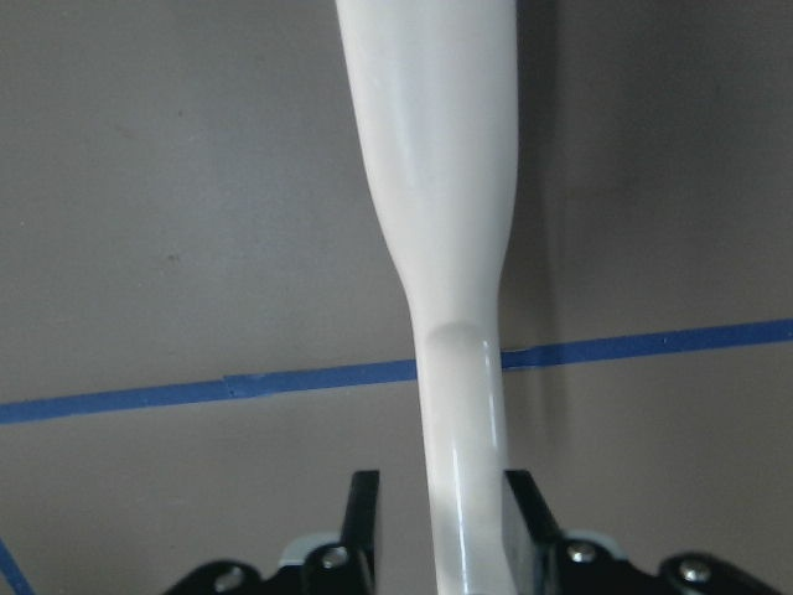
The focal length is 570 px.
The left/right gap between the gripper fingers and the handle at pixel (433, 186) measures 0.4 centimetres left.
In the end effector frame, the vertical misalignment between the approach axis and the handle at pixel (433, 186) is 8.7 centimetres up.
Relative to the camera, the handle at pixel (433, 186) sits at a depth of 13.4 centimetres.
